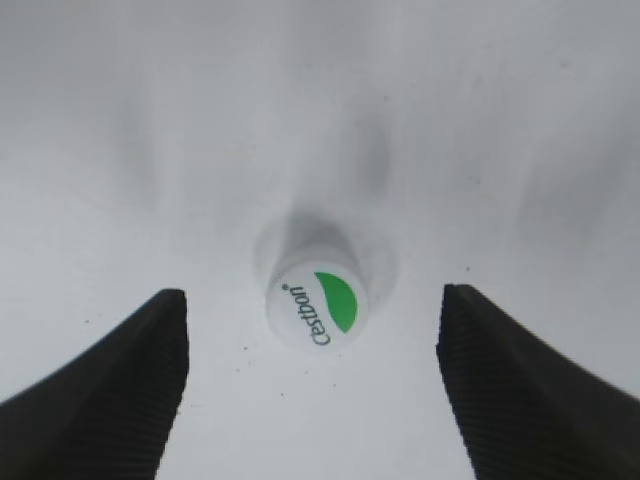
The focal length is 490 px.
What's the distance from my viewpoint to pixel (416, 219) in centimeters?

15

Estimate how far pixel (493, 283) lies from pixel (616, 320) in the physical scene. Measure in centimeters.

4

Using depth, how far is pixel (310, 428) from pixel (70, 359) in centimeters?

8

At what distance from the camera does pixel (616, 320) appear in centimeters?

16

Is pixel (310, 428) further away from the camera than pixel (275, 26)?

yes

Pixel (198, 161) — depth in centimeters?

14

